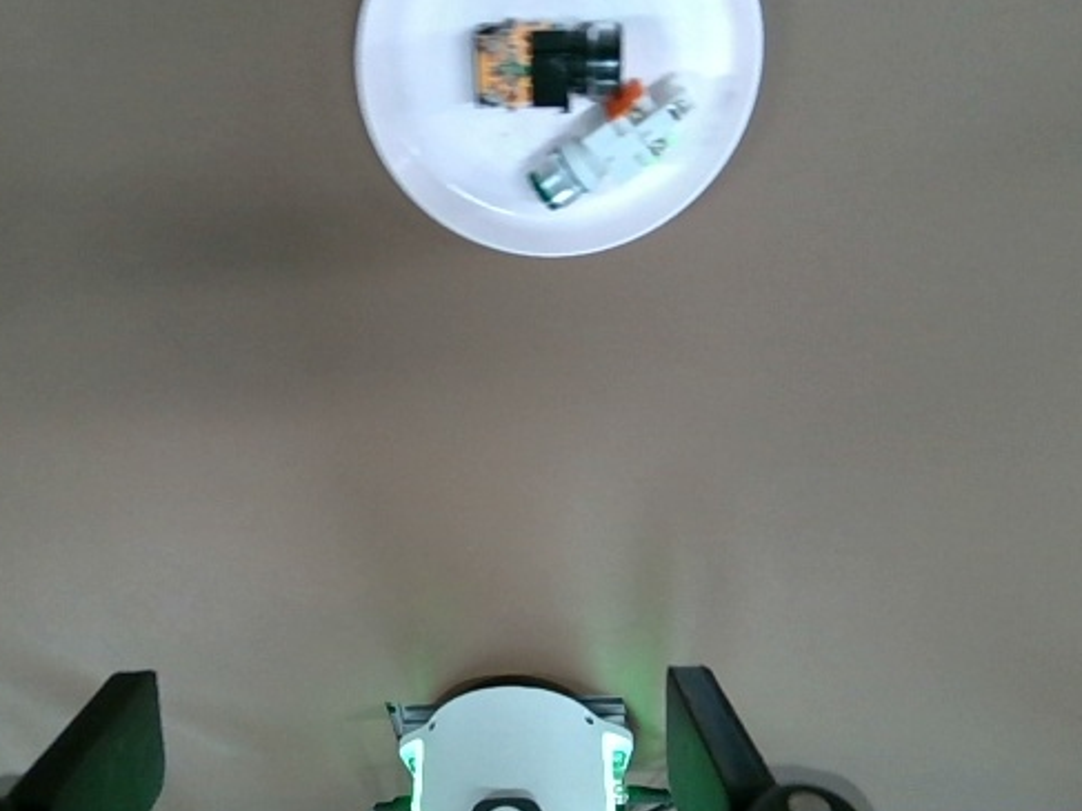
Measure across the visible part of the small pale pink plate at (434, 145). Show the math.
Actual size: about 18.6 cm
Opposite edges: (356, 51), (763, 51)
Size in the image = 763 - 356 = 407 px
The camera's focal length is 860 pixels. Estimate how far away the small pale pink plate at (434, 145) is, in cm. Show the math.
Distance from the camera = focal length * actual size / size in the image = 860 * 18.6 / 407 = 39.3 cm
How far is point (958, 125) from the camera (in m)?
0.42
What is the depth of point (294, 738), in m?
0.72
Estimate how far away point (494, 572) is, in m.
0.60
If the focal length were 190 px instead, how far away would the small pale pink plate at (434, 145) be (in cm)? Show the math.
Distance from the camera = focal length * actual size / size in the image = 190 * 18.6 / 407 = 8.7 cm
